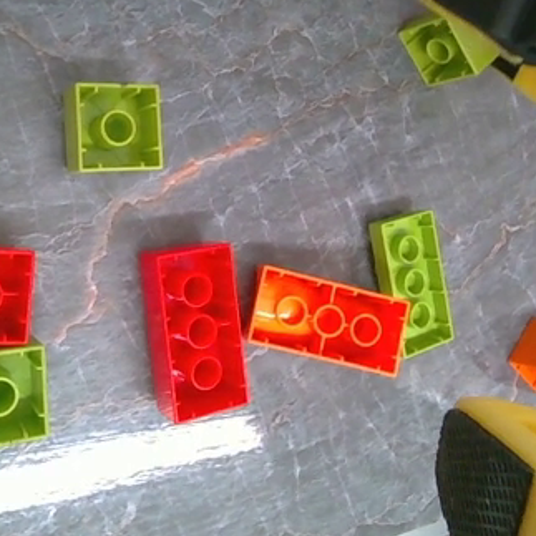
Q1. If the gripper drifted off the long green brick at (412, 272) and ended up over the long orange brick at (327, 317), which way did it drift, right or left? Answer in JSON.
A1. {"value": "left"}

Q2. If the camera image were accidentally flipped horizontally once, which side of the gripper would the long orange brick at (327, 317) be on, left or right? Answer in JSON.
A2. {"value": "left"}

